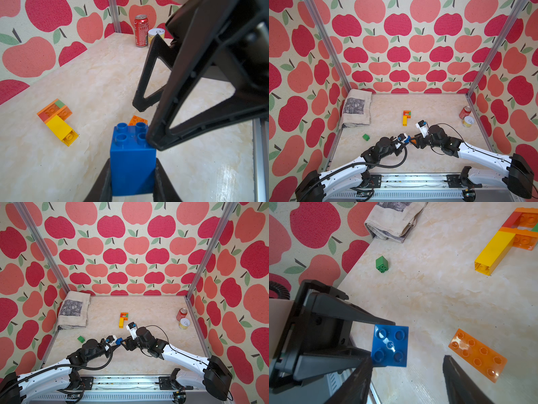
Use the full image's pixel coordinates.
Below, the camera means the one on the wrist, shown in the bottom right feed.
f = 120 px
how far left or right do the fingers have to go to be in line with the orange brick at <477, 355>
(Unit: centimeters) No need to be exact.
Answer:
10 cm to the right.
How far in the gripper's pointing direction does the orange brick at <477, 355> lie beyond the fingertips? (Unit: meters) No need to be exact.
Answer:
Approx. 0.05 m.
